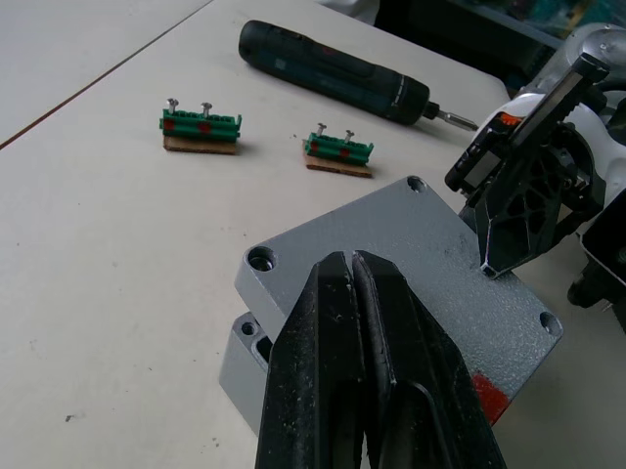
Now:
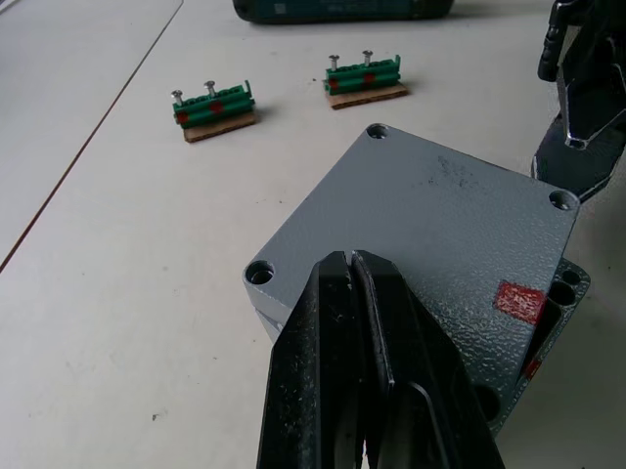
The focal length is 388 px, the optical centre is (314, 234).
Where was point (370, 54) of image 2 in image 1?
[351, 134]
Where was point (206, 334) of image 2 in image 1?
[146, 343]
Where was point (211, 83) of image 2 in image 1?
[208, 105]
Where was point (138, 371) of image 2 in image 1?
[60, 365]
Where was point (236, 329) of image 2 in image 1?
[178, 345]
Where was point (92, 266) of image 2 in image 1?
[31, 239]
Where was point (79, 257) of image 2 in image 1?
[18, 225]
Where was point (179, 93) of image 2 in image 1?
[175, 102]
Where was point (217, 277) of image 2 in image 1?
[169, 288]
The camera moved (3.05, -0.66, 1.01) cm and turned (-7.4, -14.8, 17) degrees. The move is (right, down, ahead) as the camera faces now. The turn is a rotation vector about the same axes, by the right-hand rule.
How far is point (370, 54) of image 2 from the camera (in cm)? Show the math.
Match in image 1: (351, 134)
Lens distortion: small
Corrected for the turn = (351, 134) rotated by (7.4, 14.8, -17) degrees = (417, 49)
Shift in x = 417 − 370 = 47 px
Pixels from centre = 417 − 314 = 103 px
Depth = (focal length × move right − pixels from centre × move ahead) / shift = (388 × 3.05 − 103 × 1.01) / 47 = (1183.4 − 104.03) / 47 = 1079.37 / 47 = 23.0 cm
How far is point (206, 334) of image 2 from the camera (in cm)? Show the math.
Match in image 1: (146, 343)
Lens distortion: small
Corrected for the turn = (146, 343) rotated by (7.4, 14.8, -17) degrees = (285, 312)
Shift in x = 285 − 206 = 79 px
Pixels from centre = 285 − 314 = -29 px
Depth = (focal length × move right − pixels from centre × move ahead) / shift = (388 × 3.05 − (-29) × 1.01) / 79 = (1183.4 − (-29.29)) / 79 = 1212.69 / 79 = 15.4 cm
